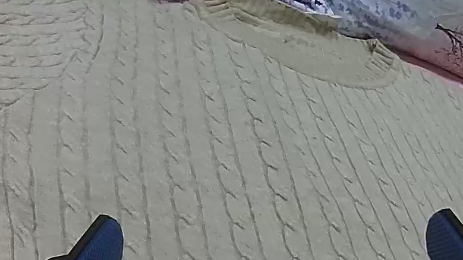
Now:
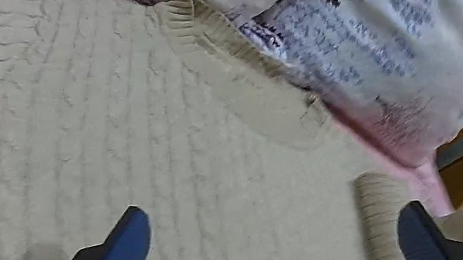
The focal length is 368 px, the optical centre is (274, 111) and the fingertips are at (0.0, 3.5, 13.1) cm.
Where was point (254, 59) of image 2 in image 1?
[300, 21]
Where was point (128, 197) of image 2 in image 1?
[184, 144]
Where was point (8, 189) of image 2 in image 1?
[68, 149]
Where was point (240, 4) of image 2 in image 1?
out of view
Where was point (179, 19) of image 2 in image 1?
[215, 3]
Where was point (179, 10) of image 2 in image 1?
out of view
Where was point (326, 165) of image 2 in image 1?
[401, 99]
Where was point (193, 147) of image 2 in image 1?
[247, 97]
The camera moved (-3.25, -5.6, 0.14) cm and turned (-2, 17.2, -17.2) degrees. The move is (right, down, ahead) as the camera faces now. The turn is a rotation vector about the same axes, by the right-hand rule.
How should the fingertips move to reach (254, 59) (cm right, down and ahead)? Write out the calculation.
Match in image 1: (300, 21)
Lens distortion: small
Corrected for the turn = (300, 21) rotated by (2, -17.2, 17.2) degrees = (218, 1)
Shift in y = 1 - 59 = -58 px
Pixels from centre = 1 - 111 = -110 px
Depth = (focal length · move down - pixels from centre · move ahead) / shift = (368 · (-5.6) - (-110) · 0.14) / (-58) = (-2060.8 - (-15.4)) / (-58) = -2045.4 / (-58) = 35.3 cm
Right of the camera = (x - centre x) · depth / focal length = (254 - 274) · 35.3 / 368 = -1.9 cm
Down from the camera = (y - centre y) · depth / focal length = (59 - 111) · 35.3 / 368 = -5.0 cm
From the fingertips = (right, down, depth) - fingertips = (-1.9, -5.0, 35.3) - (0.0, 3.5, 13.1) = (-1.9, -8.5, 22.2) cm
Is that point where the fingertips would close? no
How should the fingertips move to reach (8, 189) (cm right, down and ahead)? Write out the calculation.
Match in image 1: (68, 149)
Lens distortion: too large to triangulate
Estimated depth ≈ 12.1 cm
Right of the camera ≈ -11.1 cm
Down from the camera ≈ 3.2 cm
From the fingertips = (right, down, depth) - fingertips = (-11.1, 3.2, 12.1) - (0.0, 3.5, 13.1) = (-11.1, -0.3, -1.0) cm
Is that point where the fingertips would close? no
